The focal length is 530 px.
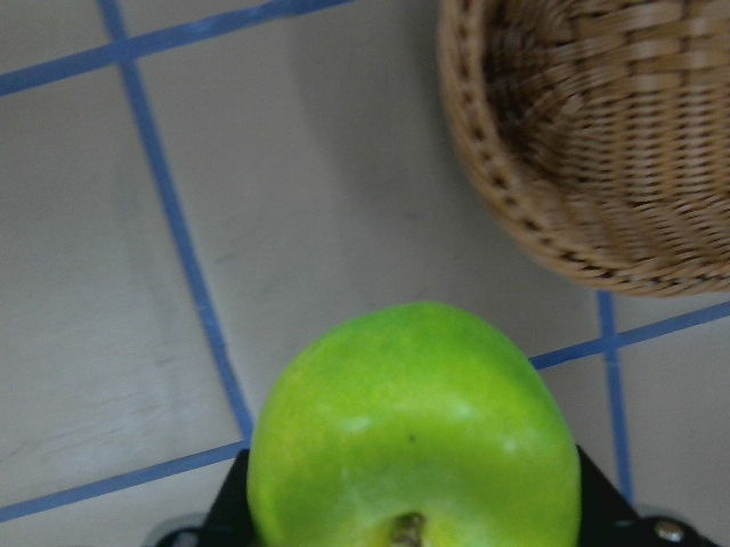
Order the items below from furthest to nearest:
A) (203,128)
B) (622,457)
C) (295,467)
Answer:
(622,457)
(203,128)
(295,467)

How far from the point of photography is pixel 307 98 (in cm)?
28.4

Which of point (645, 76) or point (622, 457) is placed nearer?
point (645, 76)

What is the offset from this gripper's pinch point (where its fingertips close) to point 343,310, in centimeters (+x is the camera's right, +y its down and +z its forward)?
(-2.6, -3.7, 15.5)

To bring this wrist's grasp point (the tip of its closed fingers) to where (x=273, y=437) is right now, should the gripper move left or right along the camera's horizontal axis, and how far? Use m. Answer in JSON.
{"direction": "left", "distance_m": 0.036}

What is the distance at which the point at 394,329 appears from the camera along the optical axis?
140 millimetres

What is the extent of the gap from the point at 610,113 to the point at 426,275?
0.449 feet

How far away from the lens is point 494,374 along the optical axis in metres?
0.13

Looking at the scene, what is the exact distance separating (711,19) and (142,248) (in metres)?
0.34

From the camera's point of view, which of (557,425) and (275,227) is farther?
(275,227)

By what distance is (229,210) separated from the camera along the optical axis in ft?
0.96

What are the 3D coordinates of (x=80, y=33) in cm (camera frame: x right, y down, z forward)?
(-14.2, -12.0, 26.2)

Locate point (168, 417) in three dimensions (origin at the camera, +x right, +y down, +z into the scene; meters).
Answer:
(-0.120, 0.086, 0.321)

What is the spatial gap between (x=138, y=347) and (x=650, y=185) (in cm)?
31.2

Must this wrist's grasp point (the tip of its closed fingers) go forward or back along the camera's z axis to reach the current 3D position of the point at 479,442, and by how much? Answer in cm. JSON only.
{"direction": "back", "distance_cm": 3.5}

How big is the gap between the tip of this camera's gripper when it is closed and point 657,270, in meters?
0.16

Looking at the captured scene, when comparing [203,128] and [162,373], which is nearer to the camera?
[203,128]

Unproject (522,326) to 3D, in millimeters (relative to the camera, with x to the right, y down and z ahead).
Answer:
(98, 32, 331)

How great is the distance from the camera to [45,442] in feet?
1.04

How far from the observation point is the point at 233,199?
292 mm

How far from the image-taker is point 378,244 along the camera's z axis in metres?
0.31

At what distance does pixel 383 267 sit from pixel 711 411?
0.837 ft

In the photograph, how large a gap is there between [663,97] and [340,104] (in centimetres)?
18.0

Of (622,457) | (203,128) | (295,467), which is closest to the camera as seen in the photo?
(295,467)

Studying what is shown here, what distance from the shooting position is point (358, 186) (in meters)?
0.30

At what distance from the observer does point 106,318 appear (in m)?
0.30

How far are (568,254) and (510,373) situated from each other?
0.13 meters
